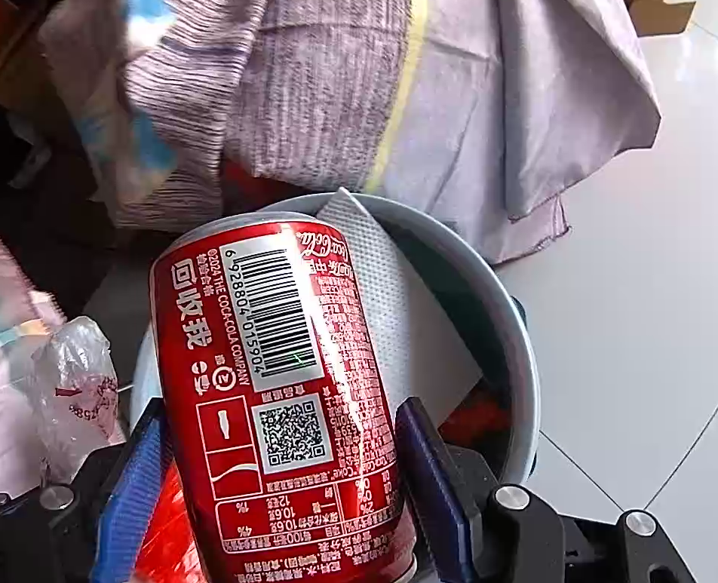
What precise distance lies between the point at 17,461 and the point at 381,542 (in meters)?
0.225

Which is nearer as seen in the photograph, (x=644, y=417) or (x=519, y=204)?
(x=519, y=204)

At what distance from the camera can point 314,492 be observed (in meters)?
0.089

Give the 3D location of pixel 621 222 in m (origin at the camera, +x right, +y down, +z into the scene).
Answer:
(0.389, -0.098, 0.598)

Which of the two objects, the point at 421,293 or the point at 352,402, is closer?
the point at 352,402

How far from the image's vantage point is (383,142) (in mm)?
281

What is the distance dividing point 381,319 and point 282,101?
129mm

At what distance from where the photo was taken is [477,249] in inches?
19.60

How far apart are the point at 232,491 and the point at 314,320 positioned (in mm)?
41

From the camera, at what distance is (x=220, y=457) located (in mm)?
91

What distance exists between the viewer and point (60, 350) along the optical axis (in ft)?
0.533

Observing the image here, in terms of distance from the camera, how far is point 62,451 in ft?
0.512

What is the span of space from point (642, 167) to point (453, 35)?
1.681ft

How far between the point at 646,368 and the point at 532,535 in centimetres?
60.3

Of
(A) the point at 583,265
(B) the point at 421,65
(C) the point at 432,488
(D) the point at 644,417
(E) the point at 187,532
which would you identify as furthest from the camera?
(A) the point at 583,265

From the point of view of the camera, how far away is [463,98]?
1.008 ft

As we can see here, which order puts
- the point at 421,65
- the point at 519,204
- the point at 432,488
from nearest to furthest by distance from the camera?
the point at 432,488, the point at 421,65, the point at 519,204

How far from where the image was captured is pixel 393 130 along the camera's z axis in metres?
0.280

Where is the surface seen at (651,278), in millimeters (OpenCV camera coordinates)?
(419, -18, 566)

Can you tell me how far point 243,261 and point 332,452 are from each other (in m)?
0.046

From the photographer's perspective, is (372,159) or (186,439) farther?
(372,159)

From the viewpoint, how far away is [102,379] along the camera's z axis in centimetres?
16.9

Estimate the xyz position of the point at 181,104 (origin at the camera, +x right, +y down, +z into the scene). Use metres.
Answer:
(-0.094, -0.104, 0.227)
